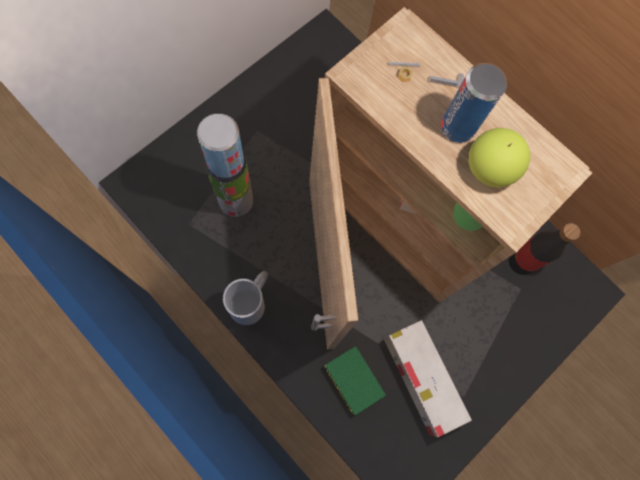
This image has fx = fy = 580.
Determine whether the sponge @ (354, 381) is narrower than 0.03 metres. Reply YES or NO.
NO
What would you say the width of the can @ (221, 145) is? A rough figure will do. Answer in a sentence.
I'd estimate 0.06 metres.
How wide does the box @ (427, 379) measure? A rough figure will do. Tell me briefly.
About 0.08 metres.
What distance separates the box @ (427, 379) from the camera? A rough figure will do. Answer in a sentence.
The depth is 1.12 metres.
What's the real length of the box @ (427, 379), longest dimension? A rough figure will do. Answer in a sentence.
It's about 0.20 metres long.
